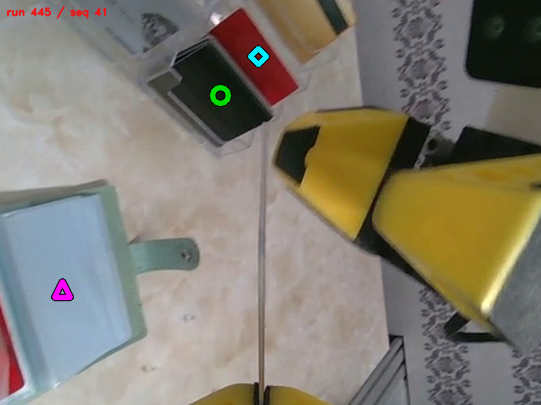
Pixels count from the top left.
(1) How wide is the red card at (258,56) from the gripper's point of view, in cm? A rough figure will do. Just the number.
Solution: 3
